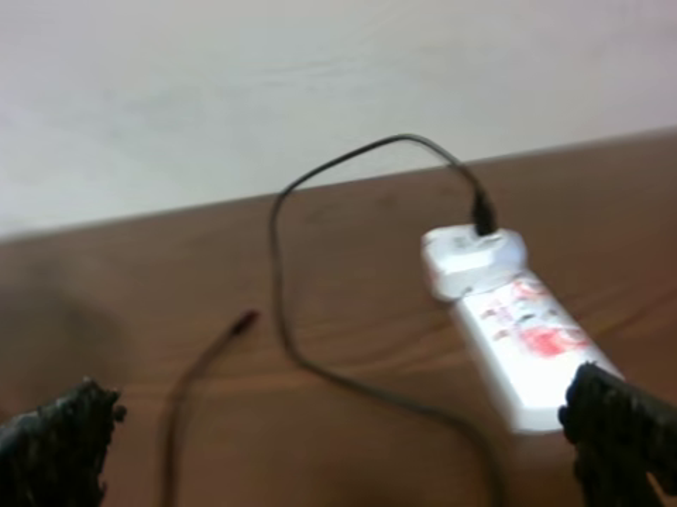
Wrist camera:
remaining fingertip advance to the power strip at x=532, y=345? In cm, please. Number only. 16.3
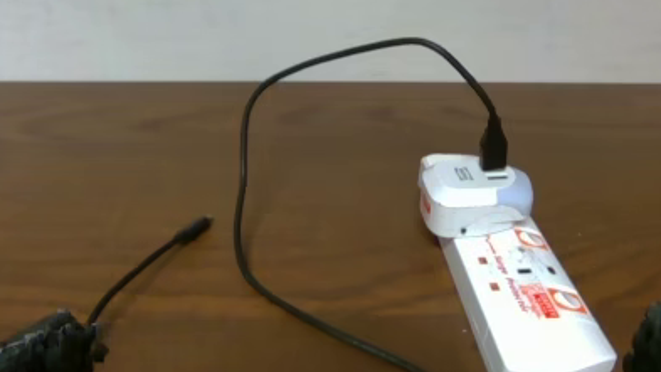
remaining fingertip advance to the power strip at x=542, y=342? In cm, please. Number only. 14.1
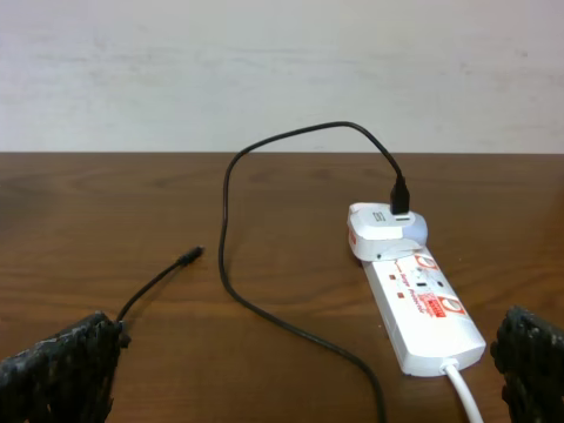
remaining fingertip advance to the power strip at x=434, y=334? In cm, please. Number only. 14.1
